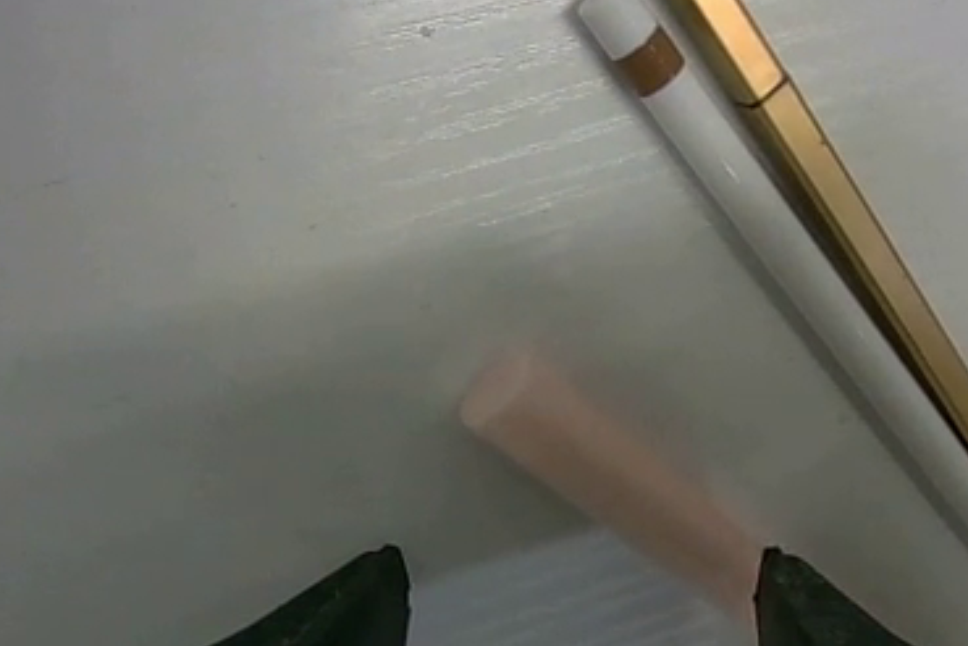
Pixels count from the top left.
Hauling the pink stick at (602,463) over to the gold stick at (825,200), which side of the pink stick at (602,463) is the trailing side, right or left?
Answer: Left.
Suppose each object is pasted where the other one was. Is the gold stick at (825,200) now to the right or left of the pink stick at (602,463)?
Answer: Left.
A scanner reads this picture one horizontal line at a time, beginning with the top line. Which of the gold stick at (825,200) or the pink stick at (602,463) does it reach first?
Answer: The gold stick.
